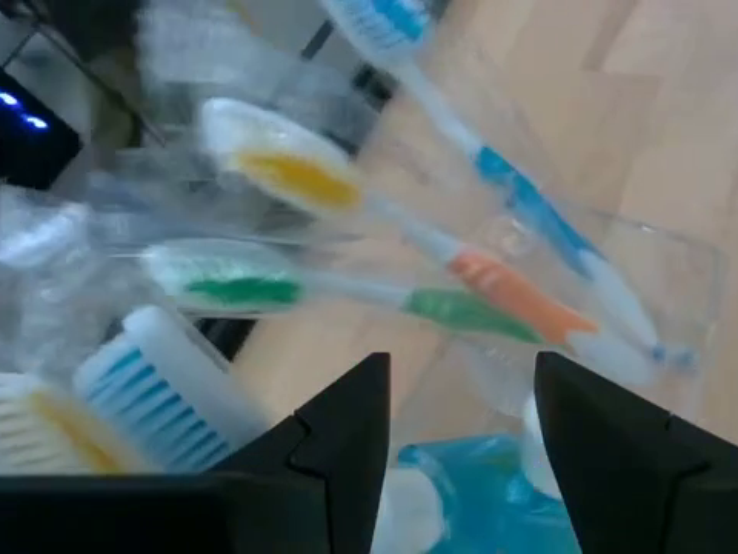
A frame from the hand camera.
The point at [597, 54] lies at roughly 277 millimeters from the camera.
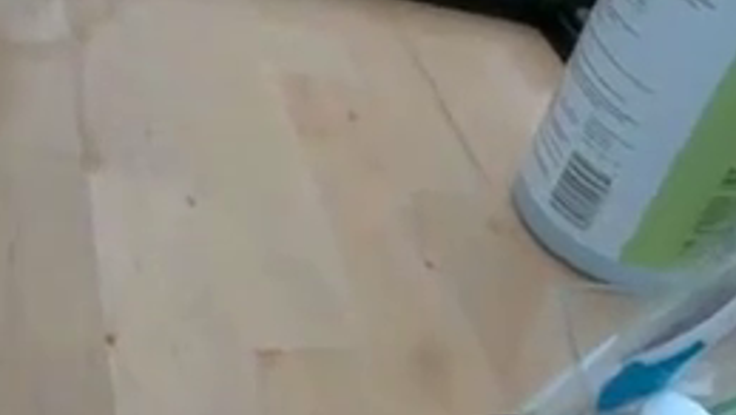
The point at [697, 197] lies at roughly 397 millimeters from the camera.
